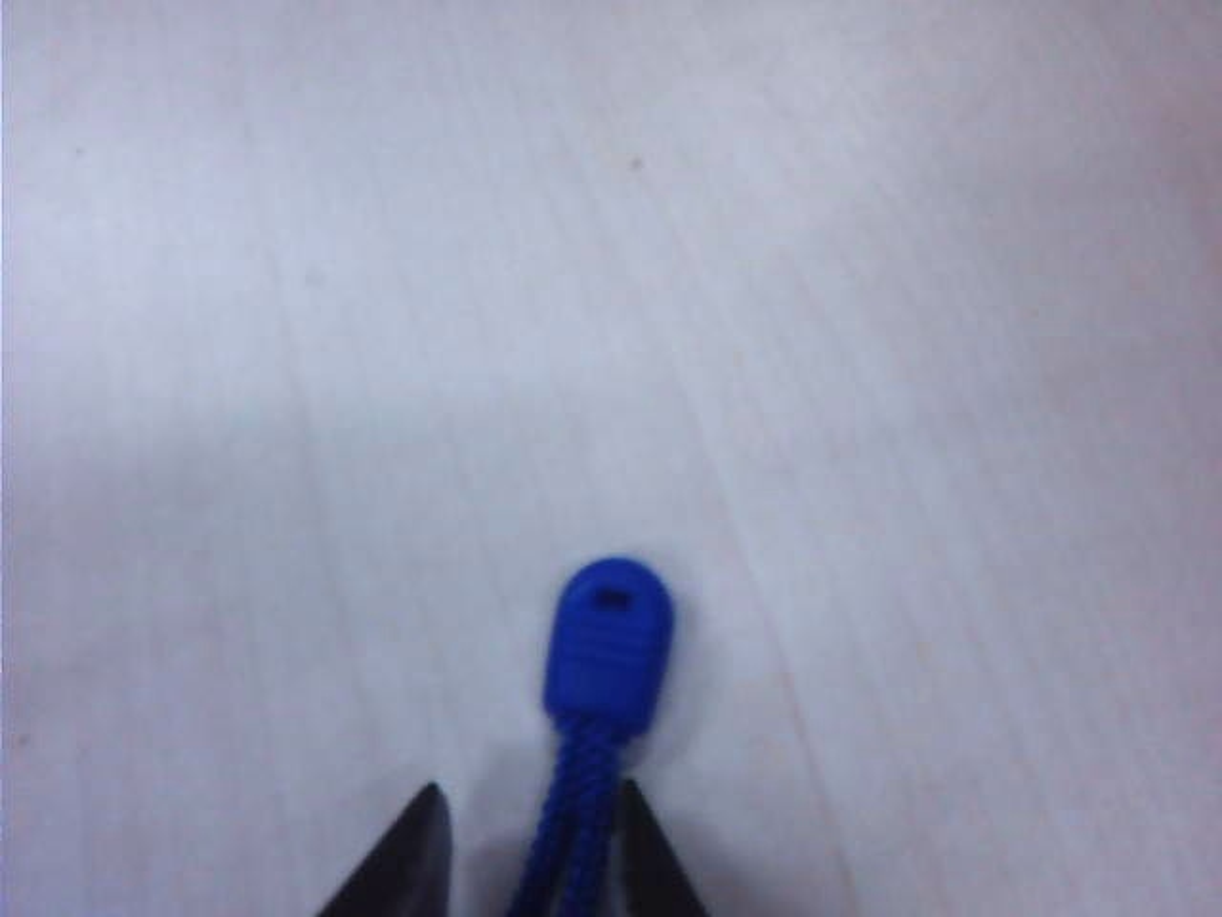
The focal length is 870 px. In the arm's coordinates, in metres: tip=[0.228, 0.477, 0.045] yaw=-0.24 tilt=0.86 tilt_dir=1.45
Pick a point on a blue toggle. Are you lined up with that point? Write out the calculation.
Blue toggle: pixel (608, 640)
Going straight down, the gripper lands at: (550, 790)
Error right in the image ≈ 0.007 m
Error up in the image ≈ 0.017 m
Image right, in the arm's axes = (cos(yaw), sin(yaw)) = (cos(-0.24), sin(-0.24)) = (0.971, -0.238)
Image up, in the arm's axes = (-sin(yaw), cos(yaw)) = (0.238, 0.971)
Move = error right × image right + error up × image up = 0.007 × (0.971, -0.238) + 0.017 × (0.238, 0.971) = (0.011, 0.015) m
Target = tip + move = (0.228, 0.477) + (0.011, 0.015) = (0.239, 0.492) m
Distance to move = √(0.011² + 0.015²) = 0.019 m
Lined up (within 0.02 m)? 0.019 < 0.02, so yes
